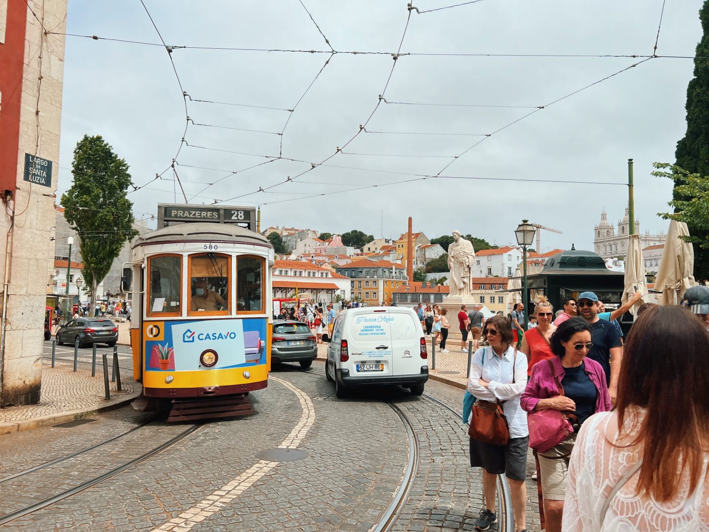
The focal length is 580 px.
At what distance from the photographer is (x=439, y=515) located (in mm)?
5059

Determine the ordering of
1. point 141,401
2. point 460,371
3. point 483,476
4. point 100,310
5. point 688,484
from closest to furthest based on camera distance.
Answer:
point 688,484
point 483,476
point 141,401
point 460,371
point 100,310

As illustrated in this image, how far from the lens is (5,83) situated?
1010 centimetres

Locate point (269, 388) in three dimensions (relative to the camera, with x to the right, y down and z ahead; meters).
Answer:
(-1.93, 2.79, 13.12)

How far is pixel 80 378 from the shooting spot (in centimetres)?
1512

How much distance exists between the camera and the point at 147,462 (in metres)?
6.90

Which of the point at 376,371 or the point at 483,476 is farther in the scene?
the point at 376,371

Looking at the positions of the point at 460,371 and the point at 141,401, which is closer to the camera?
the point at 141,401

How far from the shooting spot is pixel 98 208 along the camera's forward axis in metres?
40.0

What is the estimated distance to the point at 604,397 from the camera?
12.7ft

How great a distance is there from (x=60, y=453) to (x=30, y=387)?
377cm

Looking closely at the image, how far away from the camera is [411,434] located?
27.3ft

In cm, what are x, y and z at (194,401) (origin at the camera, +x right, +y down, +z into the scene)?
(-272, 230, 982)

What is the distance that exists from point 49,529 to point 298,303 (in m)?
37.3

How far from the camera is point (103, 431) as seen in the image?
8.96 metres

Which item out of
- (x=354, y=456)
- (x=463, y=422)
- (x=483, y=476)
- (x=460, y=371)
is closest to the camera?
(x=483, y=476)

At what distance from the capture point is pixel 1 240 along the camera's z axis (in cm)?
1007

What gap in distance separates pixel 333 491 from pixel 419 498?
854mm

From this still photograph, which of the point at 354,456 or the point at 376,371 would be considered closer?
the point at 354,456

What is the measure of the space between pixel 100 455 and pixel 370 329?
18.0ft

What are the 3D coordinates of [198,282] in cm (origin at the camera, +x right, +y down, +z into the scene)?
(-252, 26, 933)

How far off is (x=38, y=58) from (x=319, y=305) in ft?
124

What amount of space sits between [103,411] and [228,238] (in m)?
4.25
